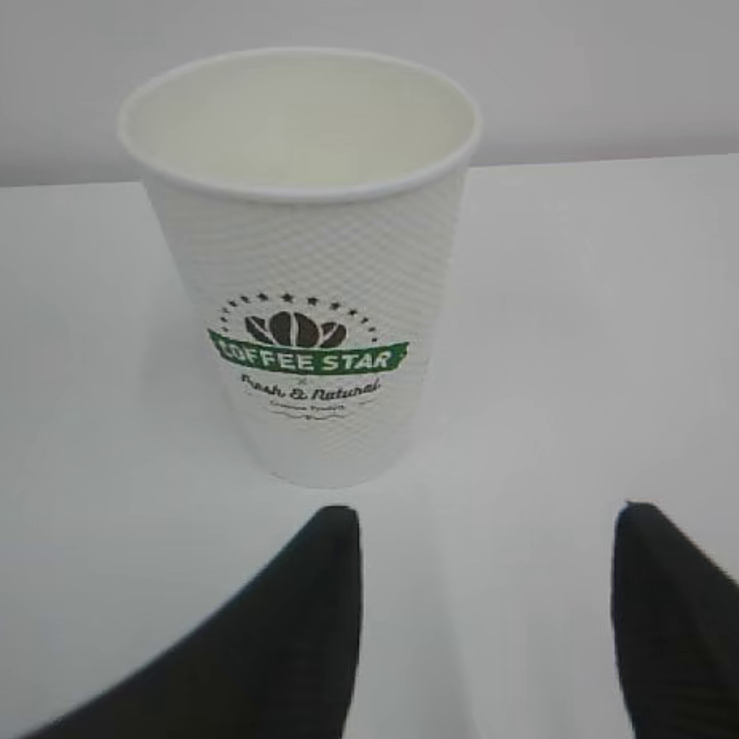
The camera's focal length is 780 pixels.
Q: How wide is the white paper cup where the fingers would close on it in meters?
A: ~0.077 metres.
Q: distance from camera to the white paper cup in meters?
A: ~0.249 metres.
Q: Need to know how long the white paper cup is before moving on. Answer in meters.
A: ~0.114 metres.
